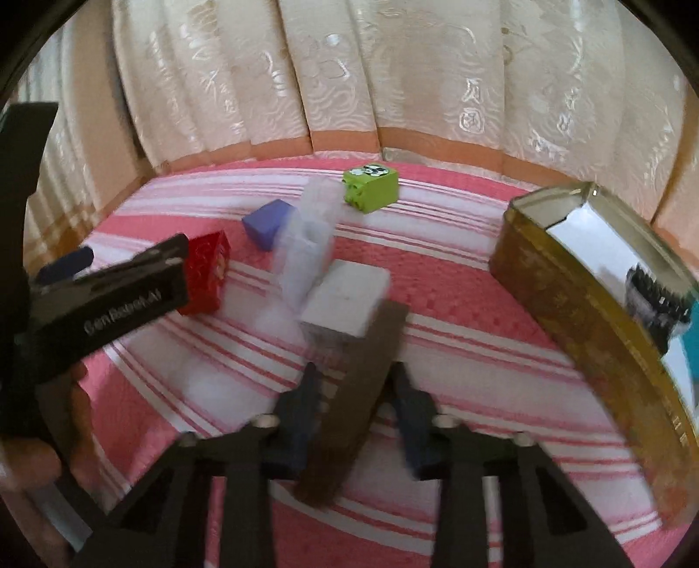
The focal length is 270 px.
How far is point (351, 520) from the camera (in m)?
0.086
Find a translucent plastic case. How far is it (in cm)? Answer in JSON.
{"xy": [308, 245], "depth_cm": 12.6}
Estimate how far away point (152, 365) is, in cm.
13.9
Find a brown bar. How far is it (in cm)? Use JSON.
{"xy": [356, 393], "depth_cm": 10.7}
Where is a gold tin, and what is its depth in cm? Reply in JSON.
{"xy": [581, 297], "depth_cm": 10.4}
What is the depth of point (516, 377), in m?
0.122
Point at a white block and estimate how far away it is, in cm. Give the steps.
Pixel: (345, 302)
Edge pixels: (315, 288), (378, 305)
Span in the image = √((378 - 315)² + (305 - 288)²) = 65 px
Actual span ≈ 3.4 cm
Depth = focal length · actual span / span in the image = 270 · 3.4 / 65 = 14.1 cm
